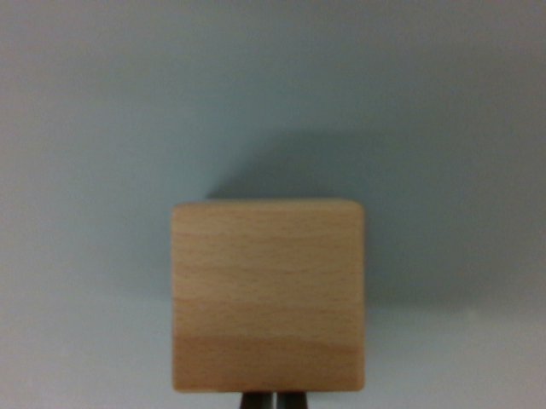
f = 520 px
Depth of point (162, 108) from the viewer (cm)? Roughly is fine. 15 cm
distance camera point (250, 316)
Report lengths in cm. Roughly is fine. 12 cm
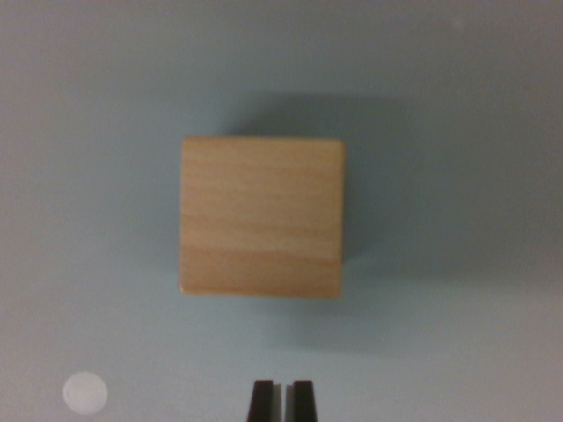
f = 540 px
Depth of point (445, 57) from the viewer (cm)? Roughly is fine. 18 cm
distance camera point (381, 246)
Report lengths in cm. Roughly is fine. 19 cm
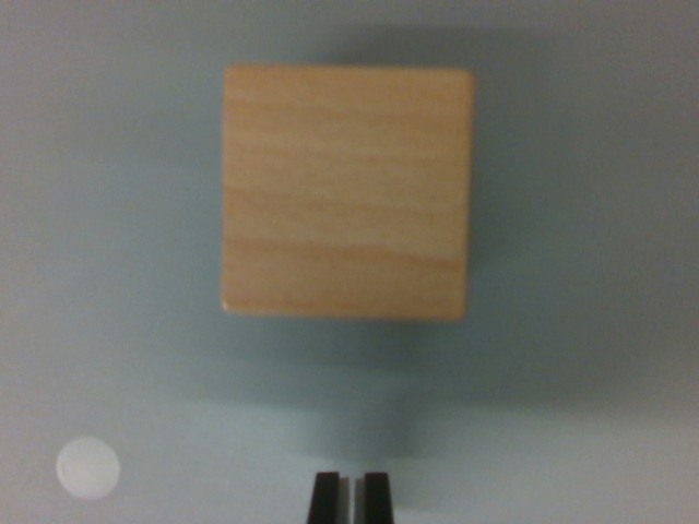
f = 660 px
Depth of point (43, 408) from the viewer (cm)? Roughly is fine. 17 cm
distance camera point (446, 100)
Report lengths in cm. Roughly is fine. 12 cm
